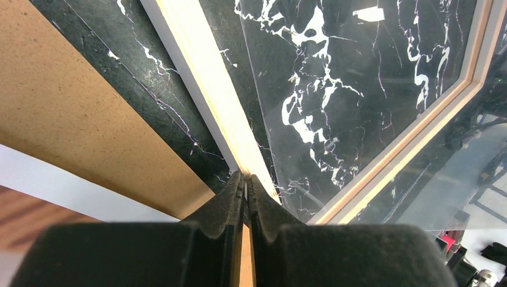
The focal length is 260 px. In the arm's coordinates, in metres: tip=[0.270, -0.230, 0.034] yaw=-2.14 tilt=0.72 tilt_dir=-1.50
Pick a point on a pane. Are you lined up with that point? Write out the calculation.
Pane: at (356, 61)
Going straight down, the gripper lands at: (232, 166)
Error right in the picture ≈ 0.113 m
Error up in the picture ≈ 0.053 m
Picture right, in the arm's axes = (cos(yaw), sin(yaw)) = (cos(-2.14), sin(-2.14)) = (-0.539, -0.842)
Picture up, in the arm's axes = (-sin(yaw), cos(yaw)) = (0.842, -0.539)
Move = error right * picture right + error up * picture up = 0.113 * (-0.539, -0.842) + 0.053 * (0.842, -0.539) = (-0.016, -0.124) m
Target = tip + move = (0.270, -0.230) + (-0.016, -0.124) = (0.254, -0.354) m
Length of the move = sqrt((-0.016)^2 + (-0.124)^2) = 0.125 m
Lined up (within 0.02 m)? 0.125 >= 0.02, so no
